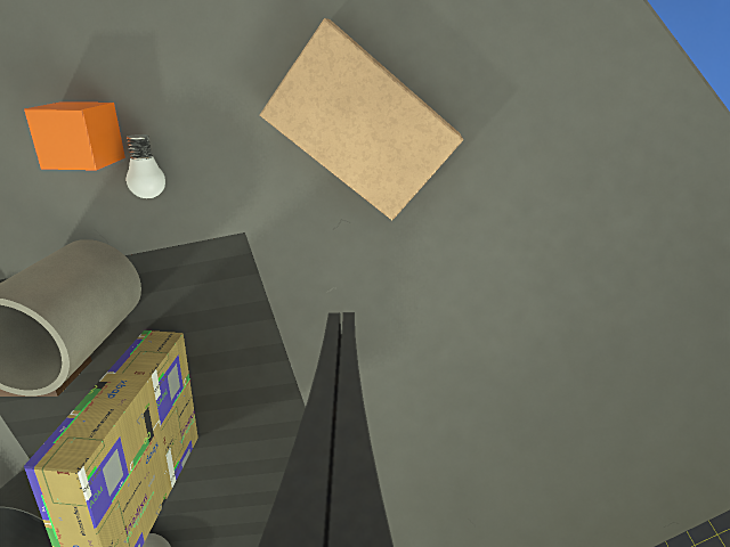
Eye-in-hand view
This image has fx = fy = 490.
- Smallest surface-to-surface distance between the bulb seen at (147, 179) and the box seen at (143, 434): 10.0cm
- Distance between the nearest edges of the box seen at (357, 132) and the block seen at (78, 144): 8.8cm
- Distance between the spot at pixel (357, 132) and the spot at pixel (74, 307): 17.8cm
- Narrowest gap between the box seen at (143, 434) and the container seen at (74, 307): 1.4cm
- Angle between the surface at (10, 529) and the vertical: 7°
